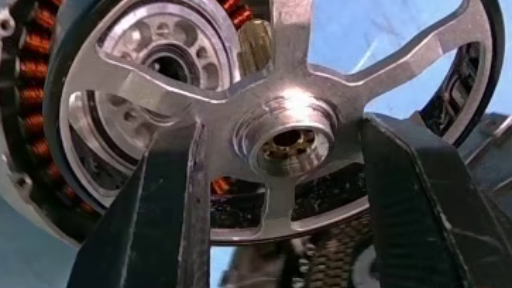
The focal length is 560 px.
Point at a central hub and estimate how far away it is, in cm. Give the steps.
Location: (282, 140)
Edges: (234, 134), (333, 134)
Apparent size = 333 - 234 = 99 px
Physical size ≈ 1.7 cm
Depth = focal length × physical size / apparent size = 560 × 1.7 / 99 = 9.6 cm
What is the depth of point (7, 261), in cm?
15.5
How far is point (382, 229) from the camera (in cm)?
8.7
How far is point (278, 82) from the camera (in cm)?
9.3
